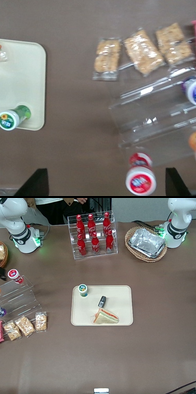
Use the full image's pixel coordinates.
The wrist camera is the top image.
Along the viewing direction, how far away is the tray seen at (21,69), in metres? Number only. 0.625
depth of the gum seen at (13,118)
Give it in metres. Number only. 0.565
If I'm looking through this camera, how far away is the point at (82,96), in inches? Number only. 23.9
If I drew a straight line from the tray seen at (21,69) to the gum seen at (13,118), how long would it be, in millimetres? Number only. 150
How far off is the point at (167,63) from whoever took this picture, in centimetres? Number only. 52.6
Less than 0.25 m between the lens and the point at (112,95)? No.
